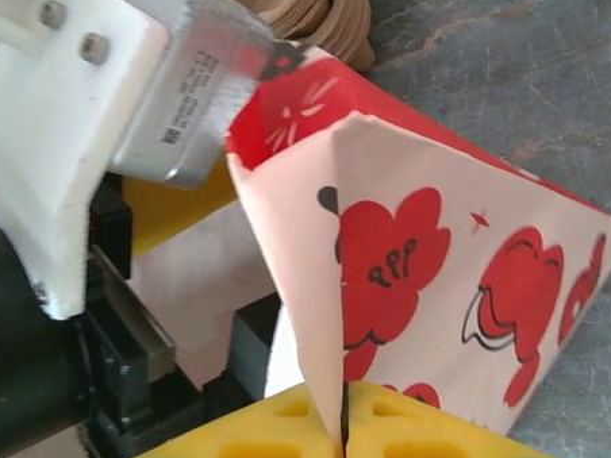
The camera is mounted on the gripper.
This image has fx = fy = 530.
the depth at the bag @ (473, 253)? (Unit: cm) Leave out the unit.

13.6

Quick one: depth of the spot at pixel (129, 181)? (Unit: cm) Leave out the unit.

18.9

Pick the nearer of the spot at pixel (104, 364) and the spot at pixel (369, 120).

spot at pixel (369, 120)

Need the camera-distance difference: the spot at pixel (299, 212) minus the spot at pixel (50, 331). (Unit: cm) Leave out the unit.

-4.5

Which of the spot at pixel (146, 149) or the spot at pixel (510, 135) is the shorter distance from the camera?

spot at pixel (146, 149)

